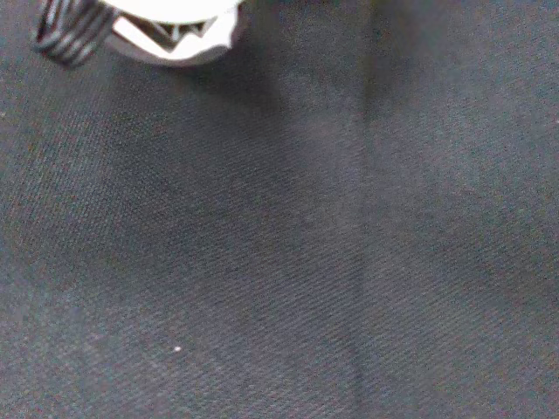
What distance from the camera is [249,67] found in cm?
12.5

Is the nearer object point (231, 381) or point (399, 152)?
point (231, 381)

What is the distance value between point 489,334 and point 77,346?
7.7cm

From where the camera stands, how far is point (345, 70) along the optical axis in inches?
5.10

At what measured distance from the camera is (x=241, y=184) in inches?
4.37

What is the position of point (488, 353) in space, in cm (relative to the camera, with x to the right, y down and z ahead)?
(4.0, 2.8, 10.4)

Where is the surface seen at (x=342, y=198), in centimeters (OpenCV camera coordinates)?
(1.3, -0.3, 11.4)

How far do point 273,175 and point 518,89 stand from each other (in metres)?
0.071

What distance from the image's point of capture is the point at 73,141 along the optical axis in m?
0.109

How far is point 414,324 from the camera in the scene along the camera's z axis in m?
0.105

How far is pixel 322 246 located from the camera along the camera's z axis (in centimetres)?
10.8

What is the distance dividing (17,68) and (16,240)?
40mm

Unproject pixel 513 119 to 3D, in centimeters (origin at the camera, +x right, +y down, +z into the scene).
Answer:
(5.7, -2.3, 13.3)

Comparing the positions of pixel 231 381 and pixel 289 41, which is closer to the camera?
pixel 231 381

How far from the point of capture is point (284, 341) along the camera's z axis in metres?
0.099

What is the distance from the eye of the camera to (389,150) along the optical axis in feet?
0.399

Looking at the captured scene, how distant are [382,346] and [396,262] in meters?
0.018

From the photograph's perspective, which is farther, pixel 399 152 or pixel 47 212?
pixel 399 152

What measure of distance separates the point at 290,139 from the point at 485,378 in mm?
62

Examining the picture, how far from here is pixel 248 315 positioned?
0.100m

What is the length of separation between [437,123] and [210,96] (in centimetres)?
5.4
